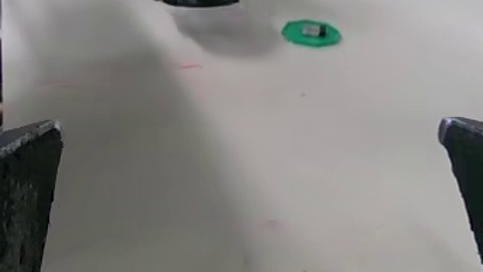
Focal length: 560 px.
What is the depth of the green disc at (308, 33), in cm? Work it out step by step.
Physical span ~ 4.9 cm
Edges: (282, 33), (340, 33)
Apparent span = 340 - 282 = 58 px
Depth = focal length * physical span / apparent span = 560 * 4.9 / 58 = 47.3 cm
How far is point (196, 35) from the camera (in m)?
0.460
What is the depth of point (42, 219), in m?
0.090
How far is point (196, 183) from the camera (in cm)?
29.1
